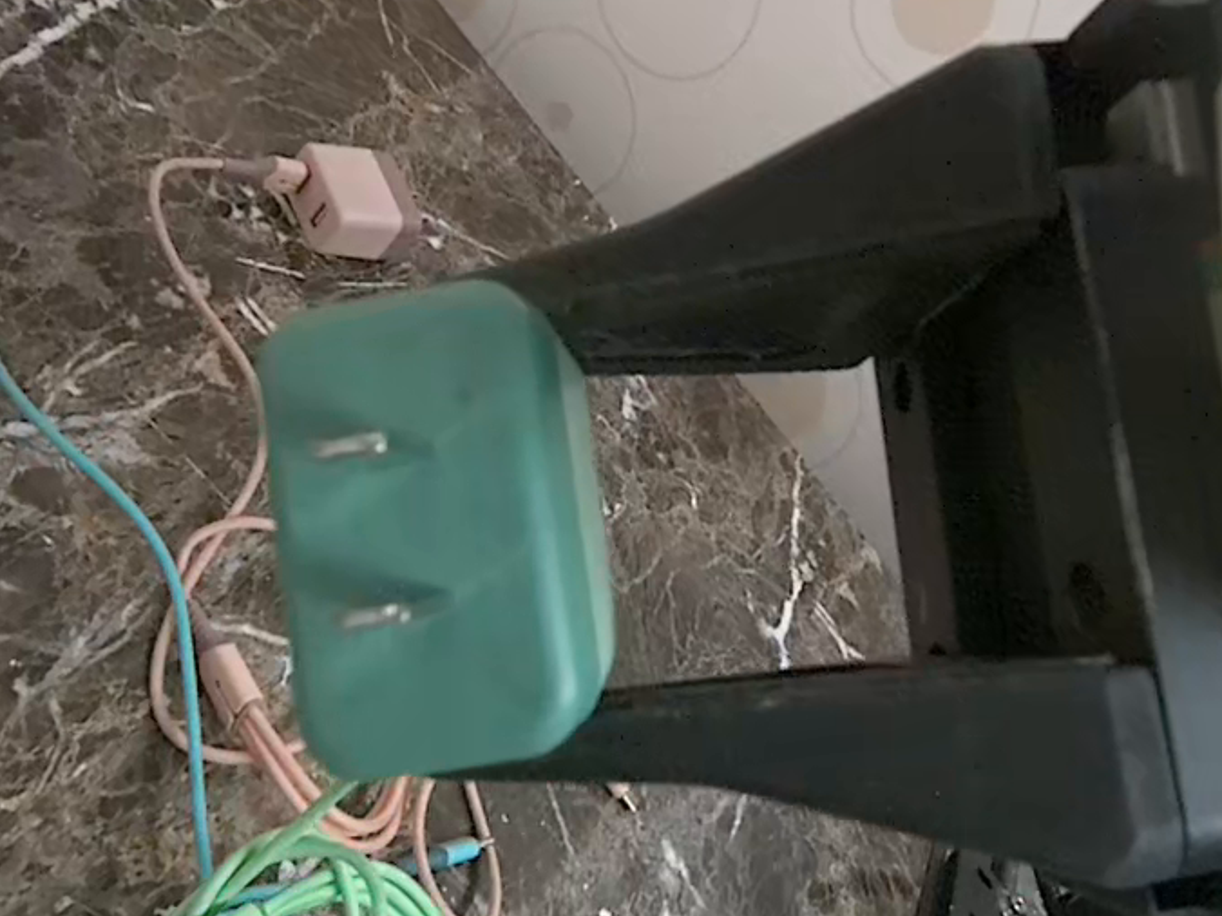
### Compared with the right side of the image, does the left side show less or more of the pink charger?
more

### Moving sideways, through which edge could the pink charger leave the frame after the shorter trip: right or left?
left

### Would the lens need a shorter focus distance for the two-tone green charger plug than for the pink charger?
yes

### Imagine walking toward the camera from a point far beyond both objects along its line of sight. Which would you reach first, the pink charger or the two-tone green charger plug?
the pink charger

